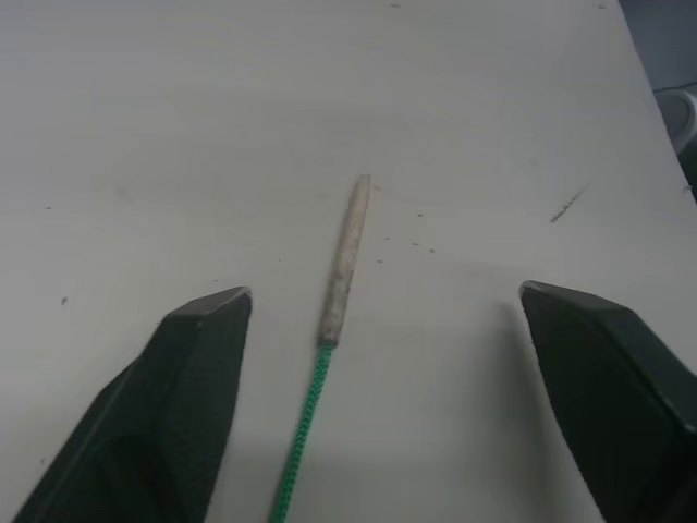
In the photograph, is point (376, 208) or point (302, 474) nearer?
point (302, 474)

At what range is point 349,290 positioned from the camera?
104 millimetres

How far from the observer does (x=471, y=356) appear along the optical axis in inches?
3.92

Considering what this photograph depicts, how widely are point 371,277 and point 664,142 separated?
0.112 meters

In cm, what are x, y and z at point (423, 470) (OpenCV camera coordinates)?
(1.5, 4.3, 8.6)

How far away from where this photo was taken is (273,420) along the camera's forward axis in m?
0.090

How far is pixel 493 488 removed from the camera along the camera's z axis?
0.279 ft

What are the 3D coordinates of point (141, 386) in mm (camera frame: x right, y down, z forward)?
(-29, 18, 61)

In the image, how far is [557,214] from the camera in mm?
120

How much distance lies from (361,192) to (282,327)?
4.3cm

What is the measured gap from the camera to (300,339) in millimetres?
98

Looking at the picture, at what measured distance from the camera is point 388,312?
10.3cm

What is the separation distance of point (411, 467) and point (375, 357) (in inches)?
0.94

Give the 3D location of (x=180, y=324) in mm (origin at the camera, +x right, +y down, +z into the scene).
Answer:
(-28, 11, 71)

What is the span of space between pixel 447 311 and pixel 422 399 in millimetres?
22

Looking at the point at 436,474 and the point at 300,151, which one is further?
the point at 300,151

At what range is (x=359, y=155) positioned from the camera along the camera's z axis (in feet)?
0.411

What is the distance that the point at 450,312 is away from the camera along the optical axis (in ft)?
0.343

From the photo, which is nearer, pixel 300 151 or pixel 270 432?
pixel 270 432
